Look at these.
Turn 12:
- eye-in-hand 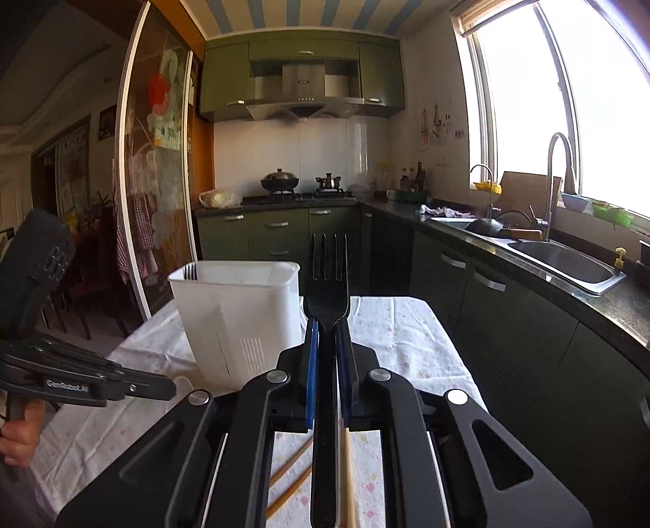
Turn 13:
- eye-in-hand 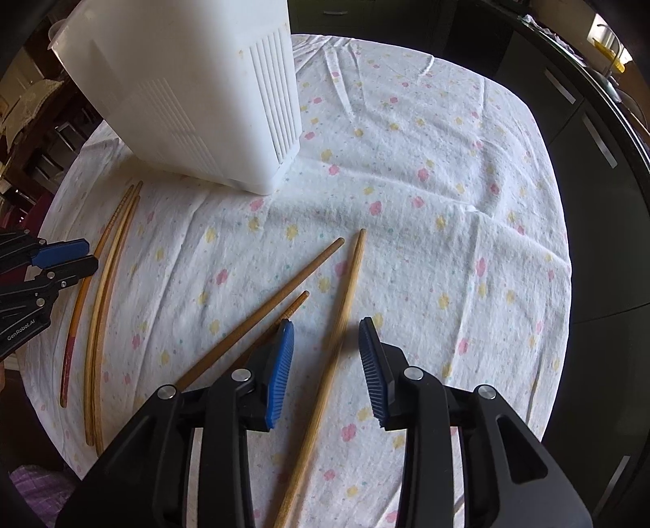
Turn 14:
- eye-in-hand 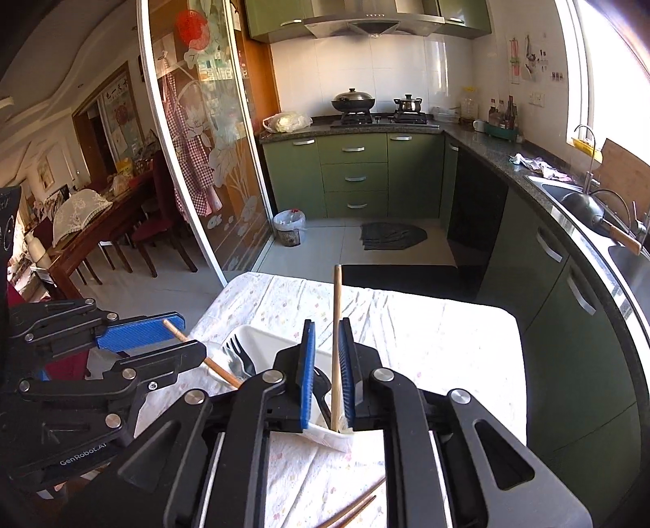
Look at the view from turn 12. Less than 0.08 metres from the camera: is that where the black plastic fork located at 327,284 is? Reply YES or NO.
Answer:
NO
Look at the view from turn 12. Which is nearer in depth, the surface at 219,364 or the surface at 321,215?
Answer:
The surface at 219,364
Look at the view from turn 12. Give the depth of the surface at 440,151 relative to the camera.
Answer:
1.55 metres
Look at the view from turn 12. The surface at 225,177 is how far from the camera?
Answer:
2.18 metres
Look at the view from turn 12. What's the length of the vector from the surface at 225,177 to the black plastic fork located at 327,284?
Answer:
2.41 metres
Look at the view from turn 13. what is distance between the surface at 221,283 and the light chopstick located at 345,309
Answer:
0.07 metres
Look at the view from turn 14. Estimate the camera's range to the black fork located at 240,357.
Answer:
0.22 metres
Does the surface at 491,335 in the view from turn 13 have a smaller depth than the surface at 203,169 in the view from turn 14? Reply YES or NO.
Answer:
YES
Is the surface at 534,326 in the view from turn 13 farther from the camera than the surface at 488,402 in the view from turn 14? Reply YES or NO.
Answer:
NO
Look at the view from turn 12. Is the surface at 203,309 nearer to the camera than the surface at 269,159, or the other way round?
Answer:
The surface at 203,309
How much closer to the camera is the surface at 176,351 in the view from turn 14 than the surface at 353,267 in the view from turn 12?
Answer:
1.92 metres
